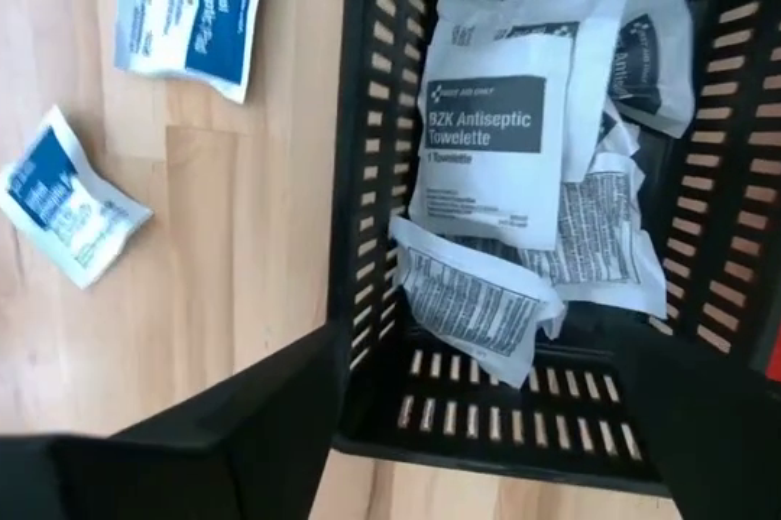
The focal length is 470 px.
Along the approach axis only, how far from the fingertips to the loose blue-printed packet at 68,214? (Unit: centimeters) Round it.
7
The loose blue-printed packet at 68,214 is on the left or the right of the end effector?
left
